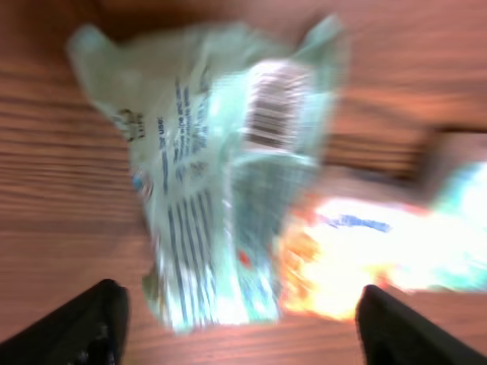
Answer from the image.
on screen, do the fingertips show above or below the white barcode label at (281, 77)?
The fingertips appear below the white barcode label at (281, 77) in the picture.

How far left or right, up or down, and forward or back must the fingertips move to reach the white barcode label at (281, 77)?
Head 1.2 cm right, 5.9 cm up and 2.2 cm forward.

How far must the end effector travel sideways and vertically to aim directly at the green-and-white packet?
The move is 0.6 cm left and 5.4 cm up.

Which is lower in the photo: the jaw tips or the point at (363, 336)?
In the photo, the point at (363, 336) appears lower than the jaw tips.

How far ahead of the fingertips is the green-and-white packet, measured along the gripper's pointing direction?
2.0 cm.

